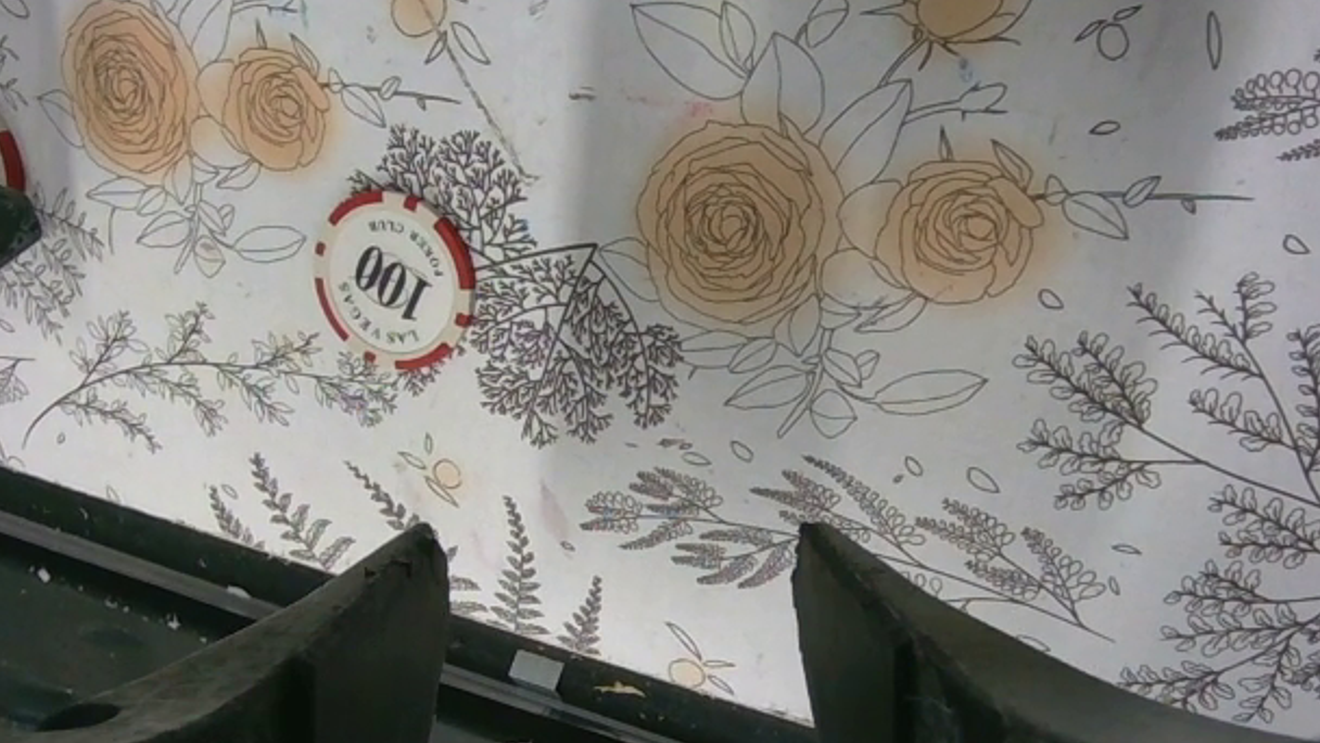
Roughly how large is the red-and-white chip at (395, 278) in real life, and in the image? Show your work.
Actual size ~ 4.0 cm
Edges: (395, 192), (395, 368)
Apparent size = 368 - 192 = 176 px
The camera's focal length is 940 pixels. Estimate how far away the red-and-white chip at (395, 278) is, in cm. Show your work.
Depth = focal length * actual size / apparent size = 940 * 4.0 / 176 = 21.4 cm
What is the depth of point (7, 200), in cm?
22.3
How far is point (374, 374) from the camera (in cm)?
22.2
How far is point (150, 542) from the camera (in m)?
0.268
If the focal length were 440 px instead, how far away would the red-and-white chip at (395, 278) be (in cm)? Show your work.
Depth = focal length * actual size / apparent size = 440 * 4.0 / 176 = 10.0 cm
